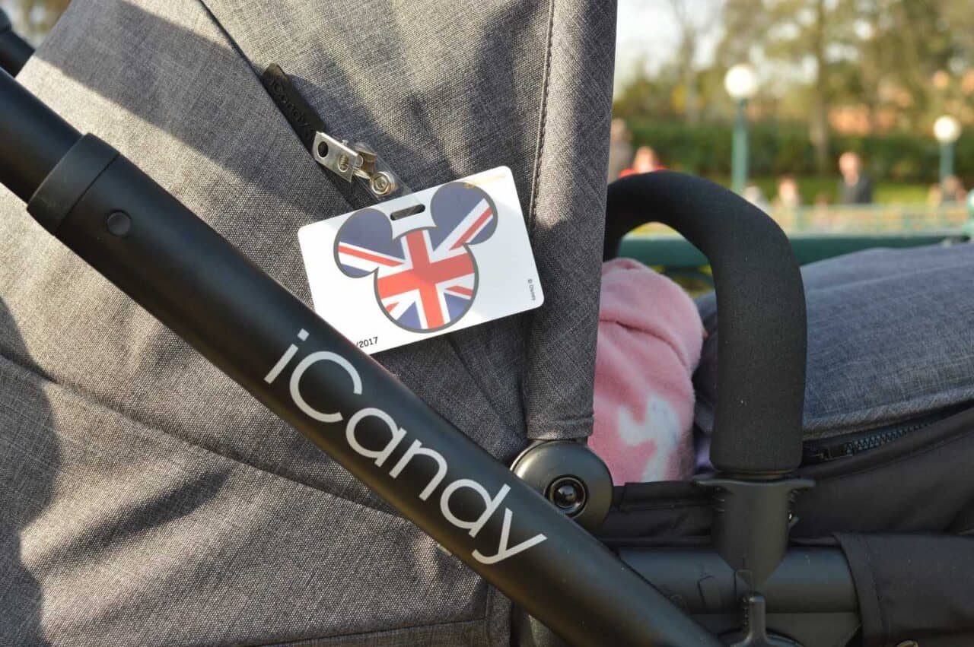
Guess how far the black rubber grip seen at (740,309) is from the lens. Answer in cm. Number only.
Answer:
58.8
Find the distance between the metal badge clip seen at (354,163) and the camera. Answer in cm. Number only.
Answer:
57.2
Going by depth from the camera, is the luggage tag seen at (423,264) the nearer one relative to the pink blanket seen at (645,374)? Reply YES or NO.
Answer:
YES
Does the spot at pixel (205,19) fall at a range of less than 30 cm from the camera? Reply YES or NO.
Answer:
NO
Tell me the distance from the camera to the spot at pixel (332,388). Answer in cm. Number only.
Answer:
52.0
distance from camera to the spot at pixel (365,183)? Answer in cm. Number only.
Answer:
58.2
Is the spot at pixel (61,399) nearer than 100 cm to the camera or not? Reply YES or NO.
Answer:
YES
